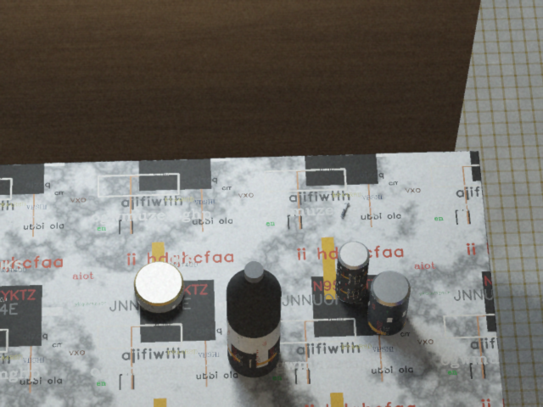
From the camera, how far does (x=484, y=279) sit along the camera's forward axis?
351.7 cm

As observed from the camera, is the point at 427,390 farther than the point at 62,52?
No

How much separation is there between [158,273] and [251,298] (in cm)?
32.2

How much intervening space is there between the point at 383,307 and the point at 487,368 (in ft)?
0.717

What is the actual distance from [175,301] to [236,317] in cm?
24.3

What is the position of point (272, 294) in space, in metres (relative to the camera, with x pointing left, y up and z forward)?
(-0.002, -0.143, 3.217)

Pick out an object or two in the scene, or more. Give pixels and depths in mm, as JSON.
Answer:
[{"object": "bottle", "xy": [254, 320], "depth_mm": 3232}]

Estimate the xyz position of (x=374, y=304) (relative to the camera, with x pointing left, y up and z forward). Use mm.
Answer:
(-170, -168, 3383)

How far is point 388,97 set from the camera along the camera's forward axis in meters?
3.905

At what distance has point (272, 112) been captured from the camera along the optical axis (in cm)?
393.5

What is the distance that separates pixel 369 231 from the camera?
3561mm

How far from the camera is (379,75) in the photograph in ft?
12.583

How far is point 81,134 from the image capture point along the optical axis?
397.9 cm

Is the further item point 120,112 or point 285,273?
point 120,112

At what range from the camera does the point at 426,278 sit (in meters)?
3.517

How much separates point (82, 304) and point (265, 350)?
35.1 cm

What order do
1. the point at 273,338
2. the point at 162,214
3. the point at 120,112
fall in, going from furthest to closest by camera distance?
the point at 120,112 > the point at 162,214 > the point at 273,338

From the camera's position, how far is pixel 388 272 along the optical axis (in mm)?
3385
